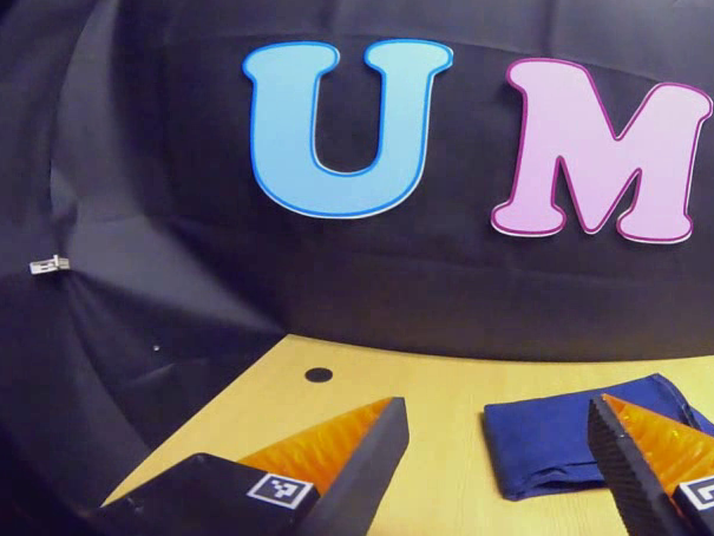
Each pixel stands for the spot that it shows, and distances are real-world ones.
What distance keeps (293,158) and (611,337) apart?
2.229ft

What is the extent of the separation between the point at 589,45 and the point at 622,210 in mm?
318

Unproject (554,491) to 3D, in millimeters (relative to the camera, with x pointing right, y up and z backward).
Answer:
(219, -354, -376)

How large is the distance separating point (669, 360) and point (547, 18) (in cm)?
80.1

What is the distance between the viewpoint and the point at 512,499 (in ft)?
1.260

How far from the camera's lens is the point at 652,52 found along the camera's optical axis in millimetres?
367

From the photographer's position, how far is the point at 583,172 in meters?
0.478

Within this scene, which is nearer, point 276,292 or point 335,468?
point 335,468

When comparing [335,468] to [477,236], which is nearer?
[335,468]

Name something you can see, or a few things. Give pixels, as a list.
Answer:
- dark blue jeans [562,444]

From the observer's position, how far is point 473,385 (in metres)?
0.652

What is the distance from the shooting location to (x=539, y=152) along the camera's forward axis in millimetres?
490

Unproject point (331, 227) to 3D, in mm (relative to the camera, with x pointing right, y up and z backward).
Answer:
(-45, 75, -637)

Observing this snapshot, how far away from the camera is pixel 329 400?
2.121ft

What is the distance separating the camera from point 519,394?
0.604 m

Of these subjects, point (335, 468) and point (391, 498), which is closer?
point (335, 468)

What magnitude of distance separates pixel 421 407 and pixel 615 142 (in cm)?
59.8

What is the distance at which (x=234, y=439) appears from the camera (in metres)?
0.537
